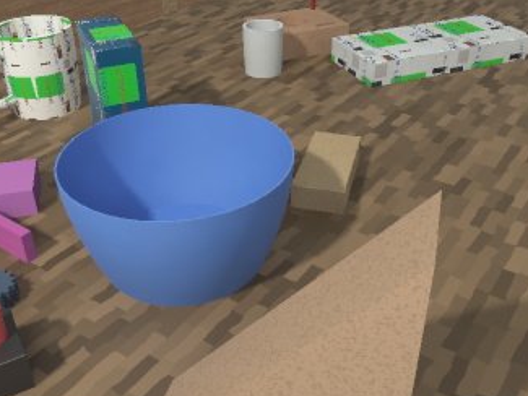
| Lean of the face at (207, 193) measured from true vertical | 21 deg |
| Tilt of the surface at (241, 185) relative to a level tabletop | 72 deg |
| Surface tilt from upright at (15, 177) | 90 deg |
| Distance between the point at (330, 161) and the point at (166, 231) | 0.210 metres |
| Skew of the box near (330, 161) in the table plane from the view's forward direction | 16 deg |
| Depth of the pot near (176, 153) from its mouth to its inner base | 0.080 metres |
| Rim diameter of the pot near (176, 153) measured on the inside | 0.156 metres |
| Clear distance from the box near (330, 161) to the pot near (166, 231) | 0.028 metres |
